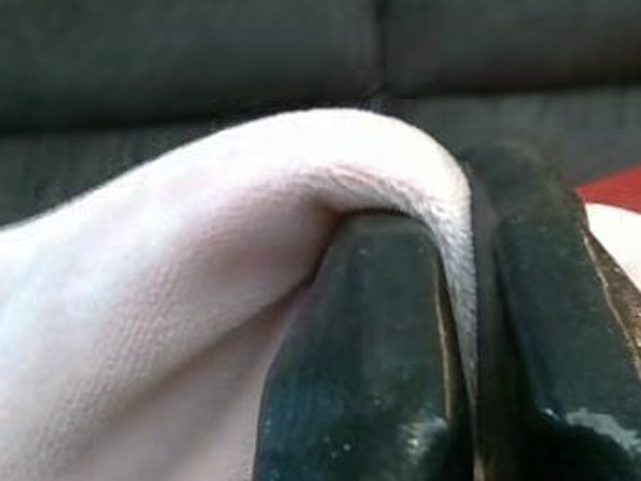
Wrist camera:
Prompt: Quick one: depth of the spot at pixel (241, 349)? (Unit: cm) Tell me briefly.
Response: Depth: 8.2 cm.

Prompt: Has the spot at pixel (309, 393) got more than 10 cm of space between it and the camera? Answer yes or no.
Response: No.

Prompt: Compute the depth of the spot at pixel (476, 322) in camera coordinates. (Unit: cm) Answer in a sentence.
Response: The depth is 7.3 cm.

